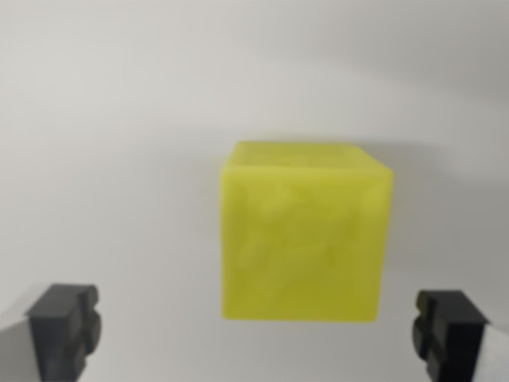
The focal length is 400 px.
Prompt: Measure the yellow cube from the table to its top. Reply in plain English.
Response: I'd say 53 mm.

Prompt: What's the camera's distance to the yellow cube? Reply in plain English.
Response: I'd say 131 mm.

